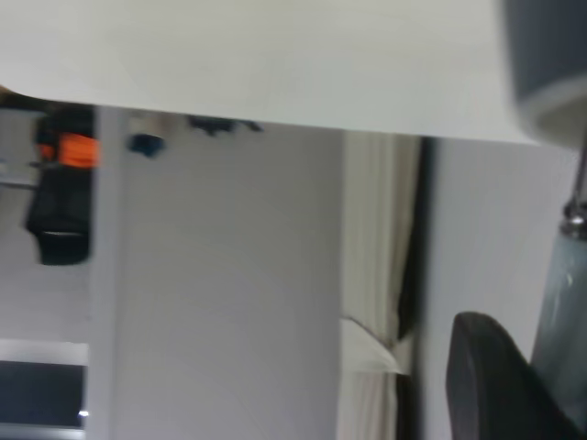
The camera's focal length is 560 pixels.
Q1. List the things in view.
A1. White surface, cream curtain, grey wall or floor area, black and orange item, dark and translucent parts at the right edge

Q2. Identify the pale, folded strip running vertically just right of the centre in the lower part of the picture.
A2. It looks like a cream curtain, gathered partway along.

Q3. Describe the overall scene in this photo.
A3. The view looks turned on its side, with a plain white surface across the top and a blurry room behind it. A pale curtain-like strip runs down the middle, and a black and orange item sits off to the left. Dark and pale translucent parts, some probably belonging to the gripper, fill the right edge.

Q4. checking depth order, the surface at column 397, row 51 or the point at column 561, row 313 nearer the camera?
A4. The point at column 561, row 313

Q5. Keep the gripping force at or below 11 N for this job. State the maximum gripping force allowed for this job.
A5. 11 N

